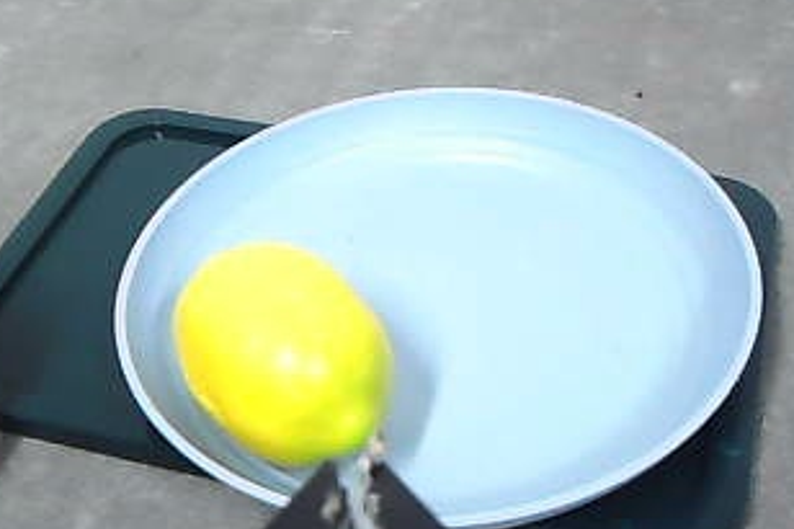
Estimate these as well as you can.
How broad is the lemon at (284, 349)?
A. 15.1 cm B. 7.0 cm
B
